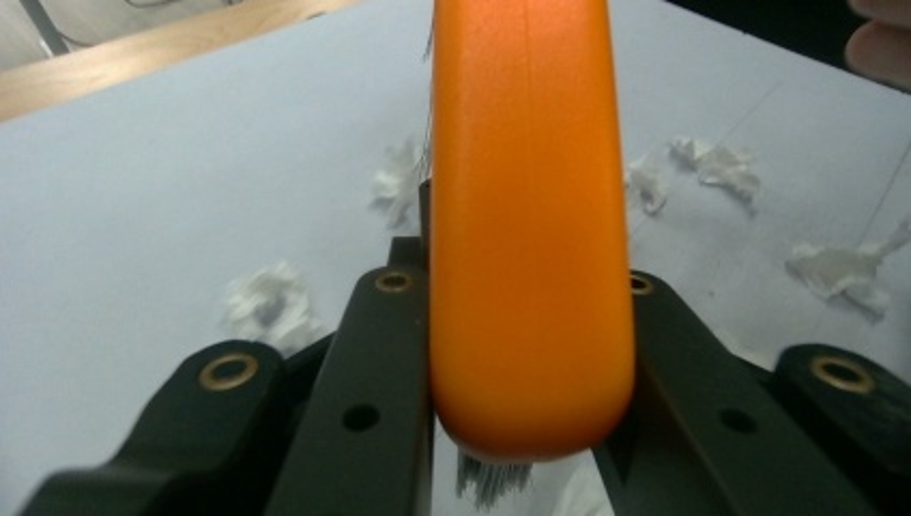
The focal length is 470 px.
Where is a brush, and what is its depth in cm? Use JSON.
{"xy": [527, 226], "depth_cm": 6.7}
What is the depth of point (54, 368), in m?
0.179
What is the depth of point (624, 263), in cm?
6.8
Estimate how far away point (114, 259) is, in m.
0.212
